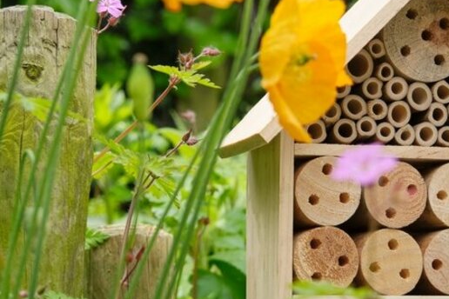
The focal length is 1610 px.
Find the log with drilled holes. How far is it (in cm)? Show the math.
Position in the image: (389, 261)
Endpoints: (361, 234), (414, 287)
Size in pixels = √((414 - 361)² + (287 - 234)²) = 75 px
True size ≈ 3.6 cm
Distance from the camera = focal length · true size / size in pixels = 1610 · 3.6 / 75 = 77.3 cm
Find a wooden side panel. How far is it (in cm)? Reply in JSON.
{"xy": [270, 242], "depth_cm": 78.0}
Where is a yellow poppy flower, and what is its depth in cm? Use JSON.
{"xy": [304, 54], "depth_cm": 55.9}
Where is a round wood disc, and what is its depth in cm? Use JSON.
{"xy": [426, 38], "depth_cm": 80.4}
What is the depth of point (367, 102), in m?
0.790
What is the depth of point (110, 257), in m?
0.778
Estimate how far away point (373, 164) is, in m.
0.518
